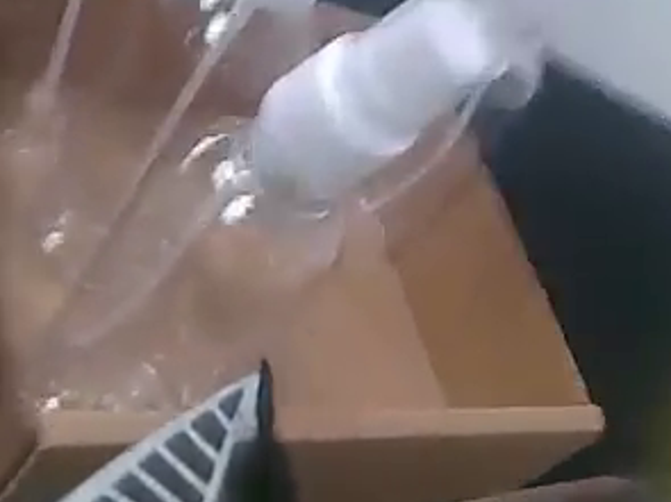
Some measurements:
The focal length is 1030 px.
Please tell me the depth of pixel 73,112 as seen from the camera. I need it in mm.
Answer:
About 315mm.
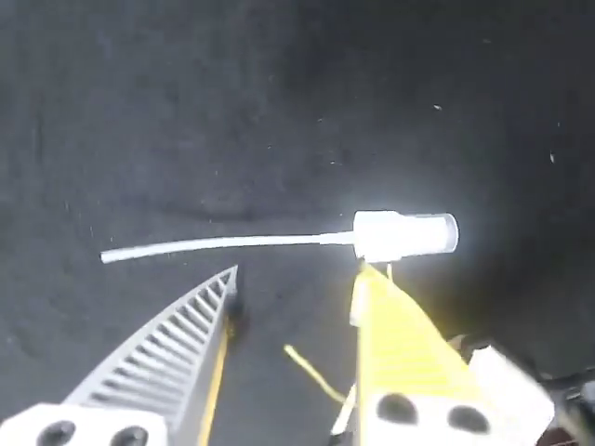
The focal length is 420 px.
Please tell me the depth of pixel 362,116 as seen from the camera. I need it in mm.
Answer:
About 181mm.
